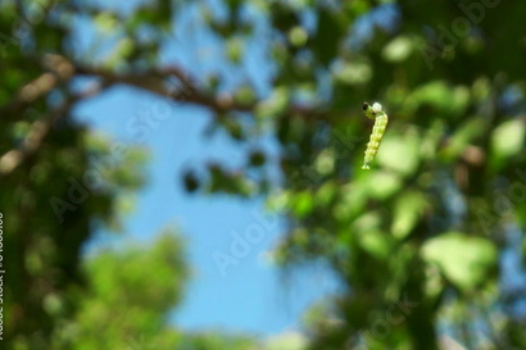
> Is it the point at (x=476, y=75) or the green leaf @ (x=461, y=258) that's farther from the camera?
point at (x=476, y=75)
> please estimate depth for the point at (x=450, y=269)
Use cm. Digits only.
105.4
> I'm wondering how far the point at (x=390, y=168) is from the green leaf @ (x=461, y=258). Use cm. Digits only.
10.6
